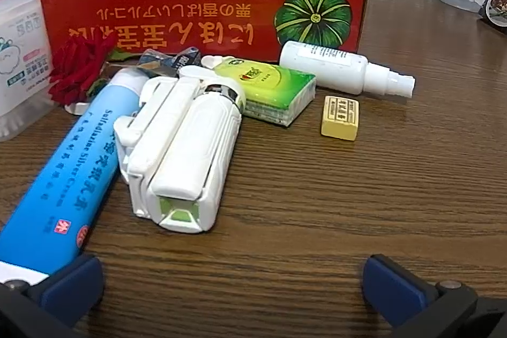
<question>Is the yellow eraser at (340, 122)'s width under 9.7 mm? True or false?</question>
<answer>False</answer>
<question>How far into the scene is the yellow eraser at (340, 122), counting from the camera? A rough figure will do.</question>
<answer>The camera is 225 mm from the yellow eraser at (340, 122).</answer>
